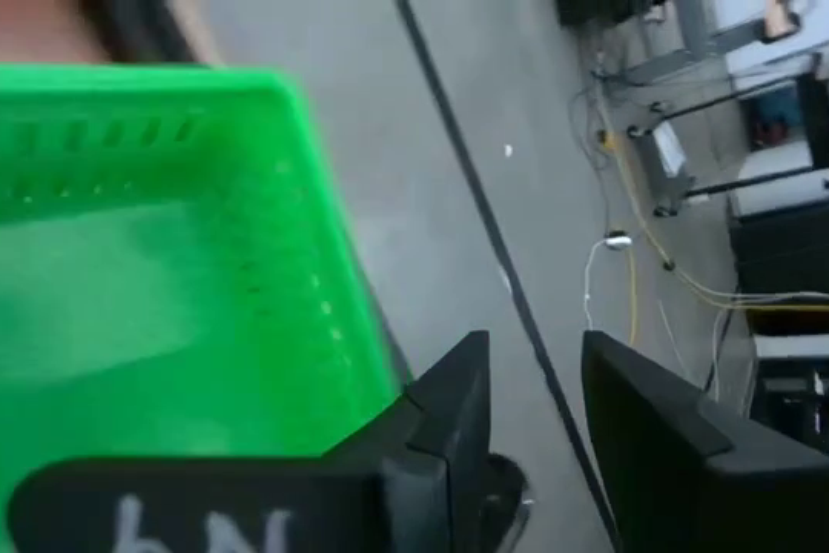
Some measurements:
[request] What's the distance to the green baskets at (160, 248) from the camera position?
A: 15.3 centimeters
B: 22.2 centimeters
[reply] A
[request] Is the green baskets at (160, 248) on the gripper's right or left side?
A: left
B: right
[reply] A
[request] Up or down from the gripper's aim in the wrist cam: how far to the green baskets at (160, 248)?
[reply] 1.1 centimeters up
